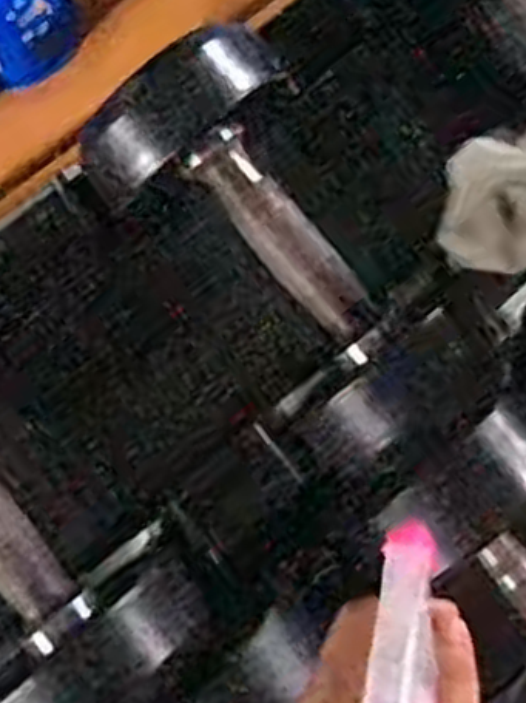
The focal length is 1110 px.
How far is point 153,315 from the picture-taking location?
63.5 centimetres

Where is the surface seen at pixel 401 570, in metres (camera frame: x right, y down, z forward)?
(0.051, 0.079, 0.425)

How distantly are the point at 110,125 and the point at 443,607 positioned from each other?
0.29 meters

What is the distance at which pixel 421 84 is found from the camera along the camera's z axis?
0.66m

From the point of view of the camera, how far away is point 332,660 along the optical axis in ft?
1.38

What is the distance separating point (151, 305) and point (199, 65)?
0.472 feet

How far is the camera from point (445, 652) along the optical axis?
0.42 meters

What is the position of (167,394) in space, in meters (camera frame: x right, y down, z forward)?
(-0.053, 0.023, 0.630)

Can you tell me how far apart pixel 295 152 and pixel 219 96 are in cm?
12.1

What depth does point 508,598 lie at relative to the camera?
2.638 feet

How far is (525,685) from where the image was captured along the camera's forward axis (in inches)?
30.95

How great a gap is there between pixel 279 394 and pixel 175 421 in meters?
0.06

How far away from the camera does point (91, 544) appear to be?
0.59m

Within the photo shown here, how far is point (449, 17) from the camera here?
636mm

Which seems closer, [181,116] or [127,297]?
[181,116]

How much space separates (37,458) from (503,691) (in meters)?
0.38

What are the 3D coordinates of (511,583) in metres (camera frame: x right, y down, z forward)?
(0.174, 0.158, 0.805)

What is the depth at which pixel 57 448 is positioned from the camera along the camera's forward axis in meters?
0.60

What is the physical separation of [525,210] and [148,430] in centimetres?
23.8
